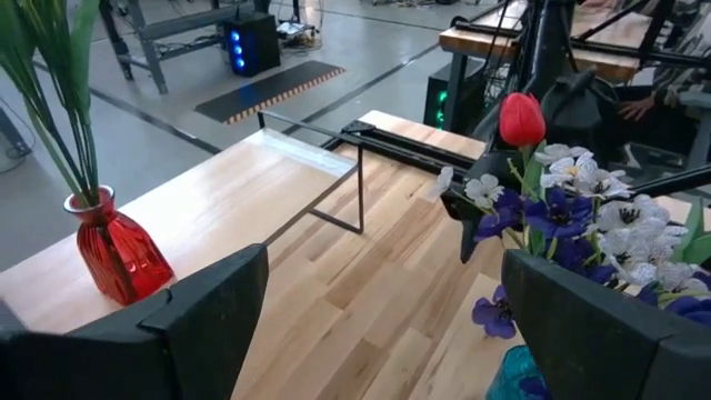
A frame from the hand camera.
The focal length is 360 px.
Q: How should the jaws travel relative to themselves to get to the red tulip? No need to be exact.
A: right: 5 inches, up: 1 inch and forward: 8 inches
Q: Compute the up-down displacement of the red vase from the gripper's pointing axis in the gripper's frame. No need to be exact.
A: down: 4 inches
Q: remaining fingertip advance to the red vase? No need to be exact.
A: 7 inches
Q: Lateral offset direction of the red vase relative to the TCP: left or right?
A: left
